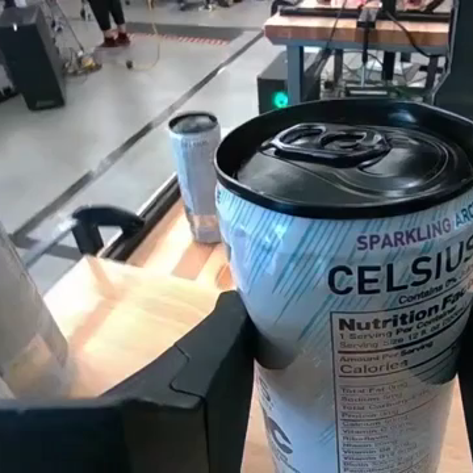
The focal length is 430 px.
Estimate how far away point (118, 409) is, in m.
0.038
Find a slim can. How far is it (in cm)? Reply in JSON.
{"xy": [195, 126], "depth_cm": 47.5}
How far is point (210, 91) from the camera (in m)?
3.217
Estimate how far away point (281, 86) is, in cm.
204.1
